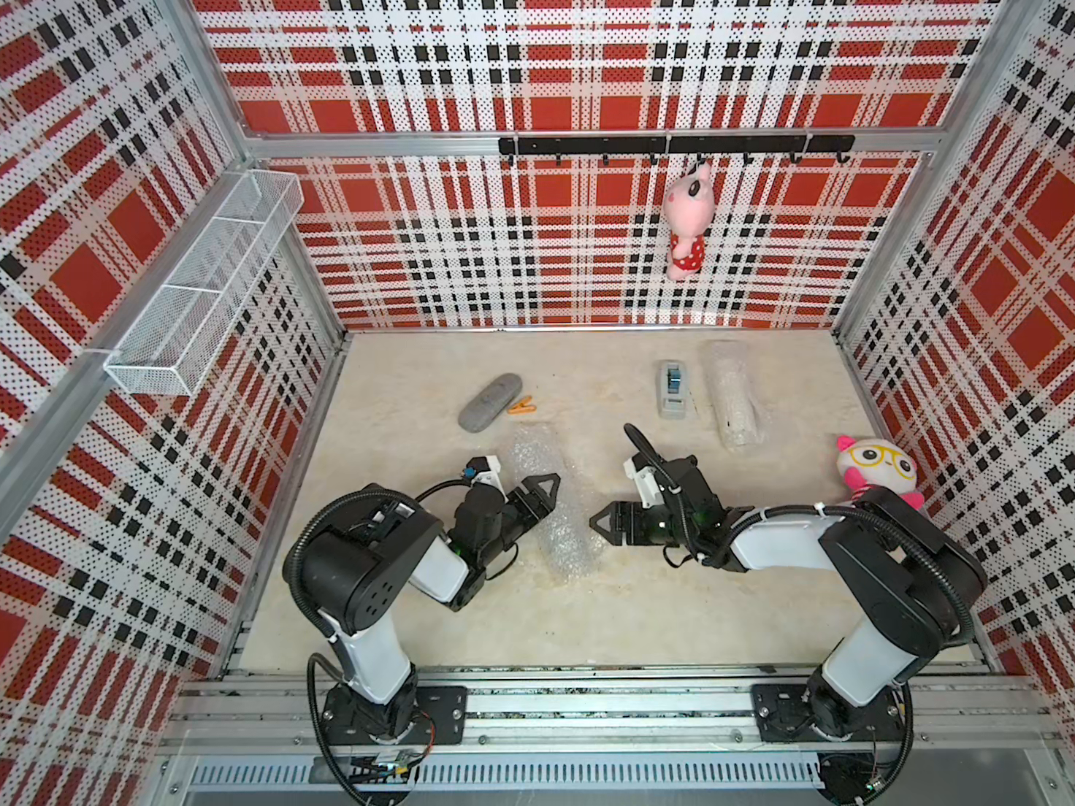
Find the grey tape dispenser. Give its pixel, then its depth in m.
(672, 376), 1.081 m
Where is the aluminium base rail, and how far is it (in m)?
(259, 721), 0.758 m
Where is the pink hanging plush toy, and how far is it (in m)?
(686, 209), 0.924 m
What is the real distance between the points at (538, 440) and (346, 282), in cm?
58.3
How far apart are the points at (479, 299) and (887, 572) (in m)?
0.979
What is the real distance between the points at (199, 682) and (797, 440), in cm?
108.8
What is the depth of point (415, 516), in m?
0.542
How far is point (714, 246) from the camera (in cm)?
112.9
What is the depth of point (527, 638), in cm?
82.3
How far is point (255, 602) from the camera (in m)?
0.871
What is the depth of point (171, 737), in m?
0.744
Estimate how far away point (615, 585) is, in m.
0.870
